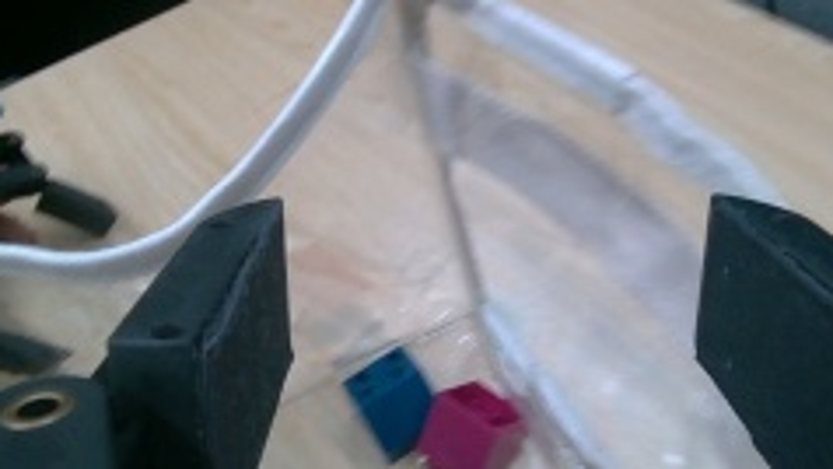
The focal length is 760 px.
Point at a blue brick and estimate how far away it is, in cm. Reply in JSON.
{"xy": [390, 397], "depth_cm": 31.6}
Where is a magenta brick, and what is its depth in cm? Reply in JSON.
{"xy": [470, 435], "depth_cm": 30.0}
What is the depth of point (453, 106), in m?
0.232
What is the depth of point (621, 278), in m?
0.219
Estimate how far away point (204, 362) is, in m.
0.069
